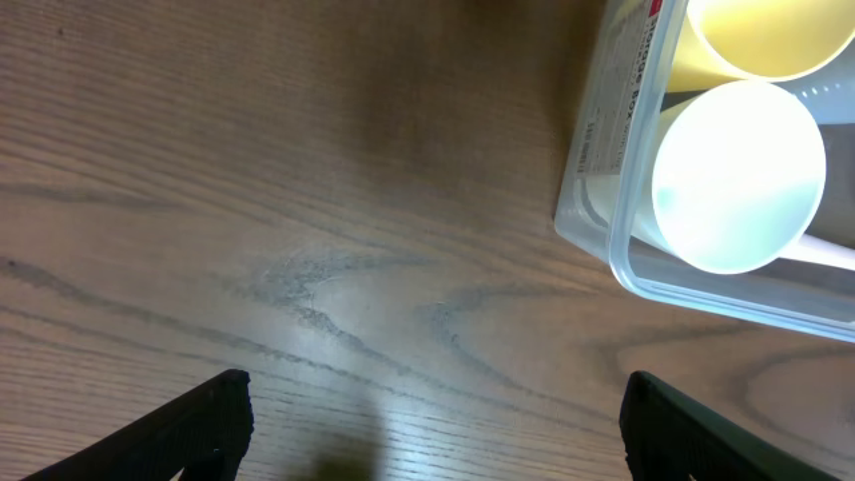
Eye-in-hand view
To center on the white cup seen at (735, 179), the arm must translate right.
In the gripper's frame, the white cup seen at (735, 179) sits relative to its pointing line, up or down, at 17 millimetres up.
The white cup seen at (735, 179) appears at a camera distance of 184 millimetres.
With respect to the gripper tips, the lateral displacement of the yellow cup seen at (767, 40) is 151 millimetres to the right.
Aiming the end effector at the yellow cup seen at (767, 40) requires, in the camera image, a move up.
